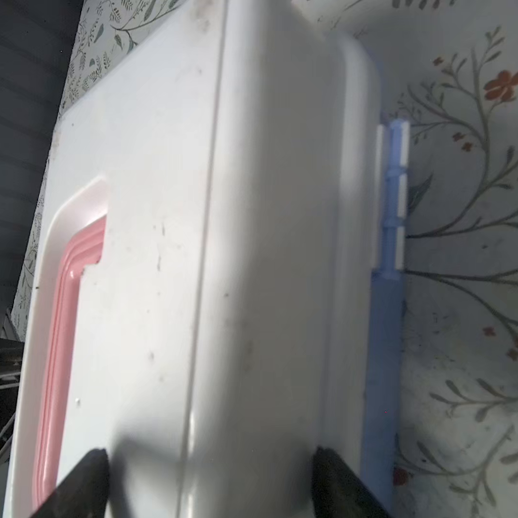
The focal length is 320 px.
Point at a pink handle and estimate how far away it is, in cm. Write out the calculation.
Position in the image: (86, 246)
Edge pixels: (33, 500), (87, 226)
Size in pixels = √((87 - 33)² + (500 - 226)²) = 279 px
True size ≈ 11.7 cm
Distance = focal length × true size / size in pixels = 320 × 11.7 / 279 = 13.4 cm
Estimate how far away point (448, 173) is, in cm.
15.1
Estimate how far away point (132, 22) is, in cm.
40.8
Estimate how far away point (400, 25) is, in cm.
17.5
